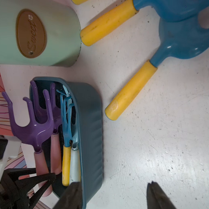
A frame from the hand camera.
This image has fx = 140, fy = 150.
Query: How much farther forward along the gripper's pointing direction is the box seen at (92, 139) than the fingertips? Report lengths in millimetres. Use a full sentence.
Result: To be level with the box seen at (92, 139), the gripper must still advance 126 millimetres.
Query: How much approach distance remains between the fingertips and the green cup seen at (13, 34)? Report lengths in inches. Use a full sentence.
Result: The approach depth from the fingertips to the green cup seen at (13, 34) is about 5.3 inches.
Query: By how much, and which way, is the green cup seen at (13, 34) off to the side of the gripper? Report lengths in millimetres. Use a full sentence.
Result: To line the gripper up with the green cup seen at (13, 34), it needs to move 135 millimetres to the left.
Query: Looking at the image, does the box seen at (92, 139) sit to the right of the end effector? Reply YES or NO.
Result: NO.
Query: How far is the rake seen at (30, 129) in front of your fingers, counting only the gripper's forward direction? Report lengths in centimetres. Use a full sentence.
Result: The along-axis distance from the fingertips to the rake seen at (30, 129) works out to 17.4 centimetres.
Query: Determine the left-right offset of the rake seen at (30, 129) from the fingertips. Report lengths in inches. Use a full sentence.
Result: The arm's lateral step to align the jaws with the rake seen at (30, 129) is 7.2 inches to the left.
